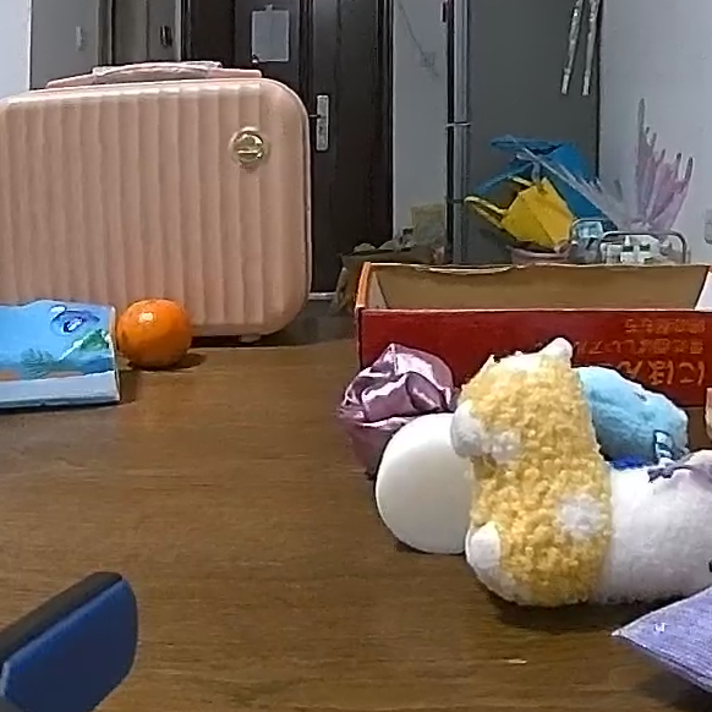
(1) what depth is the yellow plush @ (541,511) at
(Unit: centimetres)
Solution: 34.1
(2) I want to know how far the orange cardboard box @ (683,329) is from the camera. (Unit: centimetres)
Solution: 61.4
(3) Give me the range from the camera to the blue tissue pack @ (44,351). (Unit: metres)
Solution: 0.605
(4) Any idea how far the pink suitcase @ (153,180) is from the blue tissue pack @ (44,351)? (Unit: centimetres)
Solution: 22.0
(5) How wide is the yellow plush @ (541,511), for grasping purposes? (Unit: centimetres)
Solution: 5.2
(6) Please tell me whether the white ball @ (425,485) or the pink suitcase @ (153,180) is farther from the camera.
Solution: pink suitcase
